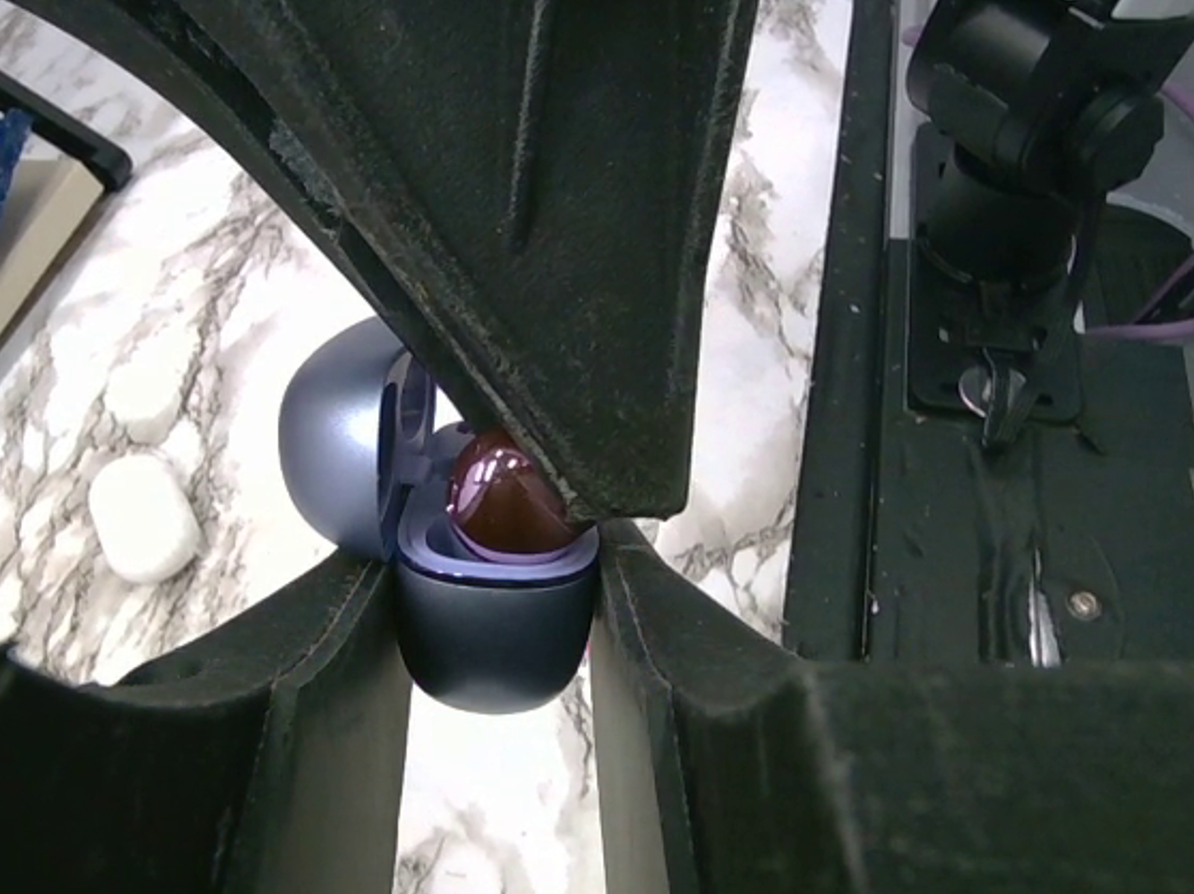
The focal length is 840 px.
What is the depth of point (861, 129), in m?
0.491
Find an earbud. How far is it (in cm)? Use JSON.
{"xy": [508, 514], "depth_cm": 10.9}
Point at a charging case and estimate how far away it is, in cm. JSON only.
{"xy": [488, 632], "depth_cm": 10.3}
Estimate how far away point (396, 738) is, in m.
0.121
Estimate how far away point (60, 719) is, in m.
0.039
